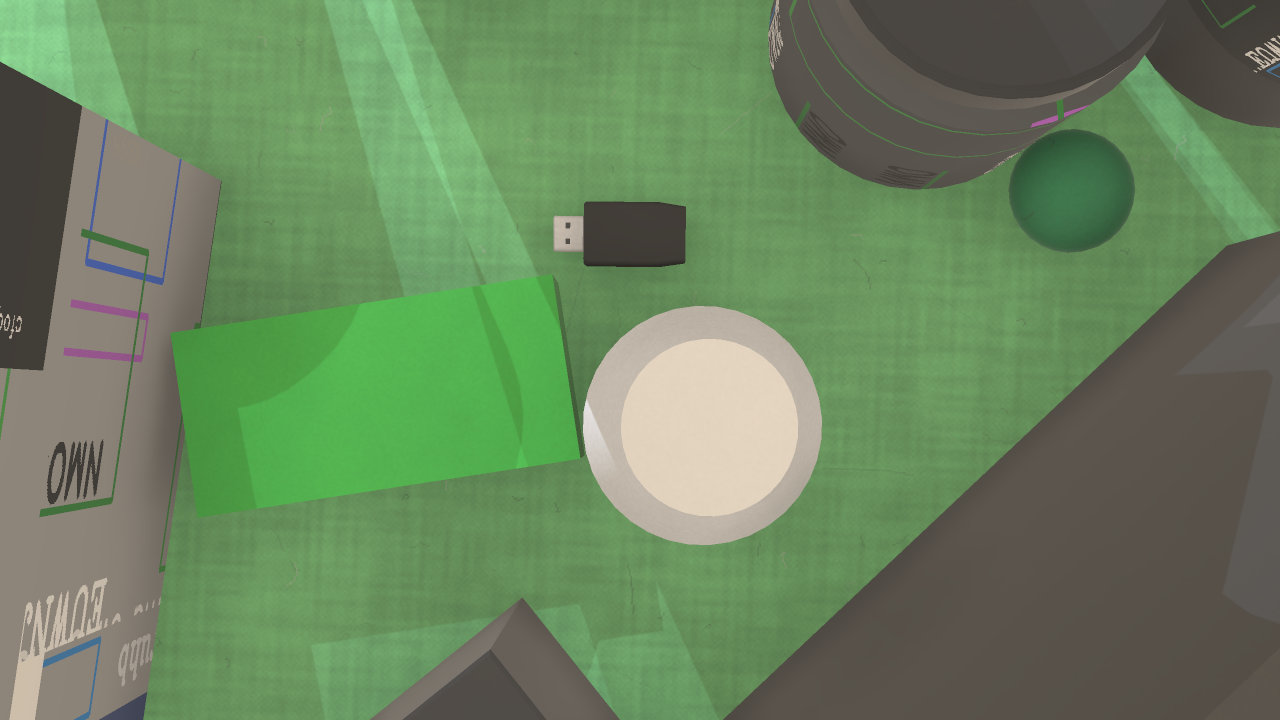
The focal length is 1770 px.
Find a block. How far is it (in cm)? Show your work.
Pixel: (377, 395)
Opposite edges: (184, 425), (570, 365)
Span in pixels = √((570 - 184)² + (425 - 365)²) = 391 px
True span ≈ 8.4 cm
Depth = focal length × true span / span in pixels = 1770 × 8.4 / 391 = 38.0 cm
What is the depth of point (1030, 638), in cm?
26.7
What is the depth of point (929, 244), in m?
0.412
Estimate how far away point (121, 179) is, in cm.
33.6
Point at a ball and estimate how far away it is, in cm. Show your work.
Pixel: (1071, 190)
Opposite edges: (1009, 191), (1134, 191)
Span in pixels = 1134 - 1009 = 125 px
True span ≈ 2.7 cm
Depth = focal length × true span / span in pixels = 1770 × 2.7 / 125 = 38.2 cm
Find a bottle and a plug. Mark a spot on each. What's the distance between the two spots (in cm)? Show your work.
Bottle: pixel (702, 425), depth ≈ 29.9 cm
Plug: pixel (624, 234), depth ≈ 40.4 cm
Difference in the image plane ≈ 4.2 cm
Depth difference = 40.4 - 29.9 = 10.5 cm
Straight-line distance = √(difference in the image plane² + depth difference²) = √(4.2² + 10.5²) = 11.3 cm
